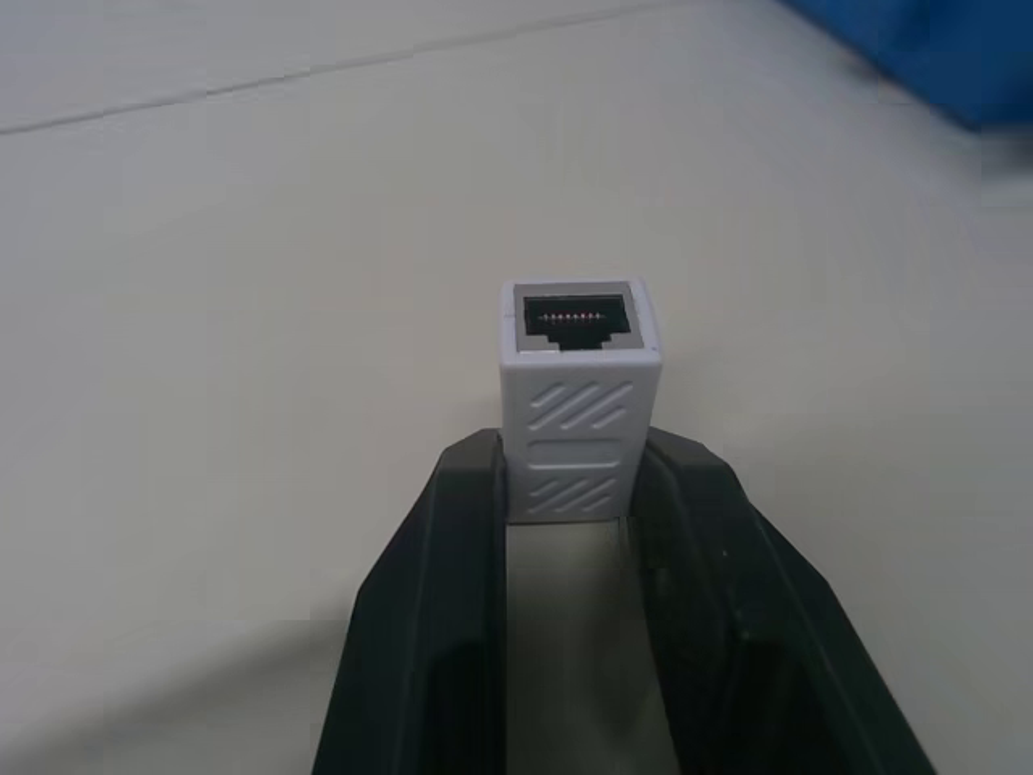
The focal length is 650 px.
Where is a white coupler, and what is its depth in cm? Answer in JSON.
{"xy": [580, 396], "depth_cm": 8.0}
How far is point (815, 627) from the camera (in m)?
0.060
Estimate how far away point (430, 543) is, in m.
0.067
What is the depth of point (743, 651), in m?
0.059
